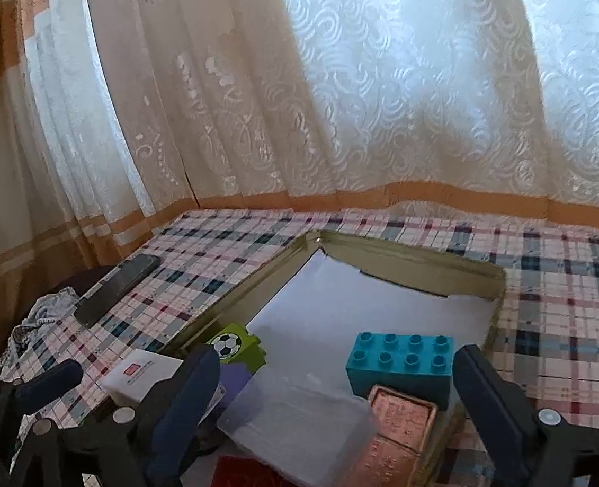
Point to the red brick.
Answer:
(262, 486)

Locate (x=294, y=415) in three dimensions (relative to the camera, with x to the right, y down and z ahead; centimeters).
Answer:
(-0.5, 8.9, 15.3)

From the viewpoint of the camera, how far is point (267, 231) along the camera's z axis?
0.474 meters

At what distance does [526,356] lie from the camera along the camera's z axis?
0.617 feet

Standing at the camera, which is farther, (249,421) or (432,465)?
(249,421)

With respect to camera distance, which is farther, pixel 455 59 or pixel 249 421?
pixel 455 59

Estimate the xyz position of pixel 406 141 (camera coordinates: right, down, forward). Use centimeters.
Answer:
(13.3, -13.1, 38.4)

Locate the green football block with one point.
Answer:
[233,346]

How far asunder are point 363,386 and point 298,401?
4.7cm

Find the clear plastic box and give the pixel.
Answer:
(296, 439)

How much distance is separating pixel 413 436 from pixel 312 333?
13.2cm

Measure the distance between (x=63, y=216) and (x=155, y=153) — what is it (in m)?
0.740

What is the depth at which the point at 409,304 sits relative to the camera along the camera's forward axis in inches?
10.48

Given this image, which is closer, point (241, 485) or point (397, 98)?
point (241, 485)

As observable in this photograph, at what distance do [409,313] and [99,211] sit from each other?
89.3 cm

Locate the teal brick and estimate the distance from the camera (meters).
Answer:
[399, 364], 0.174 meters

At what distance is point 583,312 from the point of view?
7.71 inches

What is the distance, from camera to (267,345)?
26.6cm

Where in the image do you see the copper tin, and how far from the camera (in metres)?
(394, 439), 0.147 metres

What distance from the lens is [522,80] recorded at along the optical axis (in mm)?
238

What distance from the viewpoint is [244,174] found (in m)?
0.530

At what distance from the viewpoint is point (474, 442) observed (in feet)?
0.494
